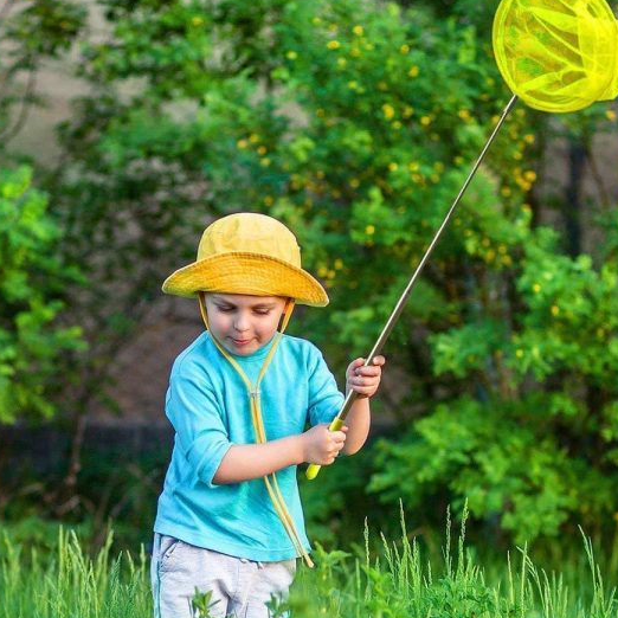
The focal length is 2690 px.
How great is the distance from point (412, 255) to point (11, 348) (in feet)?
5.68

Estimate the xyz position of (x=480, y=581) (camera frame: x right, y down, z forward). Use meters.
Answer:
(0.40, 0.64, 6.29)

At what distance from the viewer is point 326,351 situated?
36.9ft

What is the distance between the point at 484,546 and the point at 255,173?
1846mm

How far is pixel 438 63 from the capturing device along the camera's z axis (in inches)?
407

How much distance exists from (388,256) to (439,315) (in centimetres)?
41

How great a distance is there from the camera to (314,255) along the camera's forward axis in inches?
424

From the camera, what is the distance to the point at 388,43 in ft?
34.5

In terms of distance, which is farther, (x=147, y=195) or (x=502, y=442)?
(x=147, y=195)

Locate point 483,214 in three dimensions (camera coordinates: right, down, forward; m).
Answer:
(0.66, -0.36, 10.22)

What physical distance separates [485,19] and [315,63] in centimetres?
73

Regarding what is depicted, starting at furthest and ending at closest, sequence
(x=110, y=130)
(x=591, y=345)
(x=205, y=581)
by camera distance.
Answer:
(x=110, y=130) → (x=591, y=345) → (x=205, y=581)

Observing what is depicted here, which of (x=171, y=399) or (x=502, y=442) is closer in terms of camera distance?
(x=171, y=399)

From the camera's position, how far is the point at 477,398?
11.8 m

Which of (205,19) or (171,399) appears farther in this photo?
(205,19)

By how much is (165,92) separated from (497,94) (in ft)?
6.75

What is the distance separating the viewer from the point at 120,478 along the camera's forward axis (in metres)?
13.3

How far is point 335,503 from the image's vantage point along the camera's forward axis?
37.5 ft

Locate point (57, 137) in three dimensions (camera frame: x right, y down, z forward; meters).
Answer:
(-1.29, -0.88, 13.82)

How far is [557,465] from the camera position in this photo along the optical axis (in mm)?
10756

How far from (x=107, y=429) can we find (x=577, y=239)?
3.31 m

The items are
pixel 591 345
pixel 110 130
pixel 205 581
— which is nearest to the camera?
pixel 205 581

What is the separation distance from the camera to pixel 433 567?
10.7 meters
